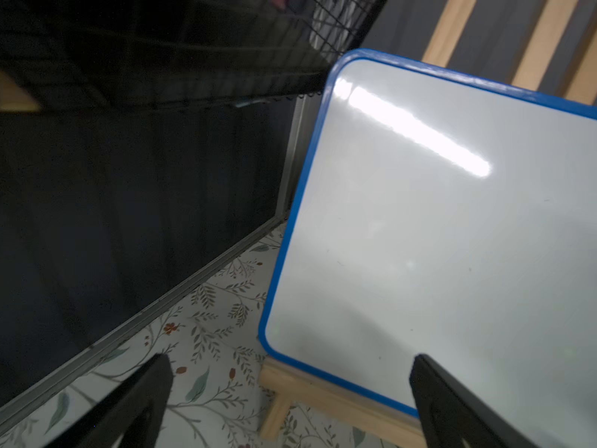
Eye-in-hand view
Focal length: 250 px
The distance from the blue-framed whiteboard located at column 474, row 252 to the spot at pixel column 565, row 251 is 5 centimetres.
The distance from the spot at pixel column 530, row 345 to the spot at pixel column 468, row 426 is 15 centimetres.
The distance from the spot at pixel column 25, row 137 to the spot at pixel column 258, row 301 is 26 centimetres.
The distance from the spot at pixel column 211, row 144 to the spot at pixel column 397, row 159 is 24 centimetres.
